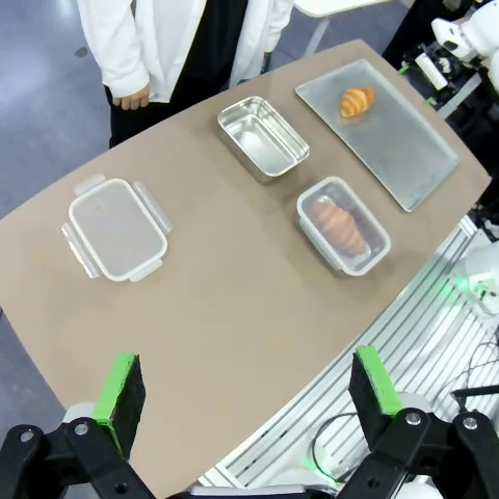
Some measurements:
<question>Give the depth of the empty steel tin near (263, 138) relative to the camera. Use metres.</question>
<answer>The empty steel tin near (263, 138) sits about 0.802 metres away.</answer>
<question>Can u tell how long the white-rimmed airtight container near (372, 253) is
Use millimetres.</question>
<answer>Somewhere around 198 millimetres.</answer>
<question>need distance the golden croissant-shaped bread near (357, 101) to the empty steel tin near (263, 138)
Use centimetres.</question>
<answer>Close to 27.3 centimetres.</answer>
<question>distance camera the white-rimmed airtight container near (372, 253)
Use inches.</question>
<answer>The camera is 29.2 inches from the white-rimmed airtight container near (372, 253).</answer>
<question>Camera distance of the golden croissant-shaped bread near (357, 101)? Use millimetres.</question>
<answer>The camera is 856 millimetres from the golden croissant-shaped bread near (357, 101).</answer>
